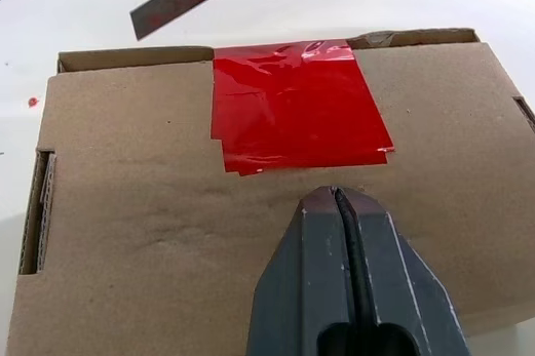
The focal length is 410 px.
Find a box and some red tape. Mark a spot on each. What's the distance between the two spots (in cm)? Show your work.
Box: pixel (149, 245), depth ≈ 9.5 cm
Red tape: pixel (293, 105), depth ≈ 12.2 cm
Offset in the image plane ≈ 5.0 cm
Depth offset = 12.2 − 9.5 = 2.7 cm
Distance = √(offset in the image plane² + depth offset²) = √(5.0² + 2.7²) = 5.7 cm
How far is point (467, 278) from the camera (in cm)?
9.8
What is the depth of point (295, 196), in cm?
10.4
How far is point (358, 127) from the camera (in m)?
0.12
